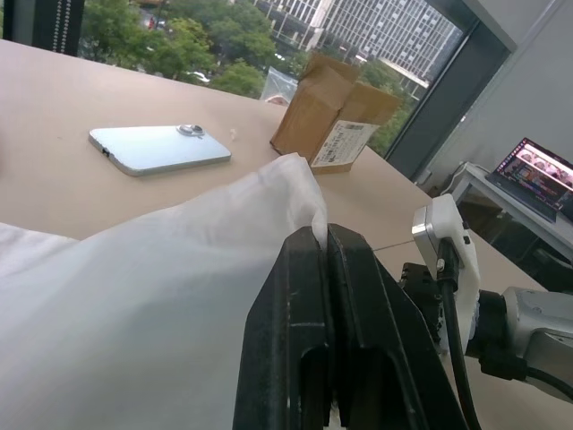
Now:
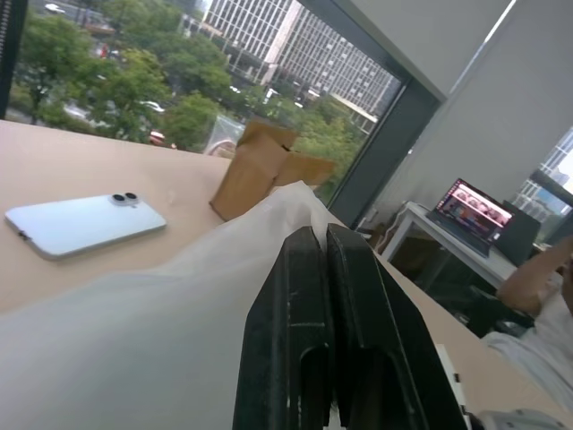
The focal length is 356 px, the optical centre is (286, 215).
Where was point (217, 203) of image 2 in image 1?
[277, 143]
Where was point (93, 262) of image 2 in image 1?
[168, 180]
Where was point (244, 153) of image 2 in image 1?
[307, 87]
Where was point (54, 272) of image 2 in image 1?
[135, 185]
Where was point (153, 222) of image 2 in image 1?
[219, 152]
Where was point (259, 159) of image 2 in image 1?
[322, 94]
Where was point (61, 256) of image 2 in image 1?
[140, 172]
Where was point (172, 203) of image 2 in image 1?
[235, 139]
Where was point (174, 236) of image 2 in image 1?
[238, 166]
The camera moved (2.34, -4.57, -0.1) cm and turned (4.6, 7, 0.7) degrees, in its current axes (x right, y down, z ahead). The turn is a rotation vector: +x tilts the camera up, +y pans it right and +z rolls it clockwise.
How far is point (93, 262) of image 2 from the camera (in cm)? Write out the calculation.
In image 1: (168, 180)
Lens distortion: small
Without the rotation = (168, 180) rotated by (-4.6, -7, -0.7) degrees = (118, 209)
Disparity in y = 209 - 262 = -53 px
Pixels from centre = 209 - 215 = -6 px
Depth = (focal length * move down - pixels from centre * move ahead) / disparity = (356 * (-4.57) - (-6) * (-0.1)) / (-53) = (-1626.92 - 0.6) / (-53) = -1627.52 / (-53) = 30.7 cm
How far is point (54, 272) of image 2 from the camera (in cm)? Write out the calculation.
In image 1: (135, 185)
Lens distortion: small
Without the rotation = (135, 185) rotated by (-4.6, -7, -0.7) degrees = (81, 215)
Disparity in y = 215 - 272 = -57 px
Pixels from centre = 215 - 215 = 0 px
Depth = (focal length * move down - pixels from centre * move ahead) / disparity = (356 * (-4.57) - 0 * (-0.1)) / (-57) = (-1626.92 - 0) / (-57) = -1626.92 / (-57) = 28.5 cm
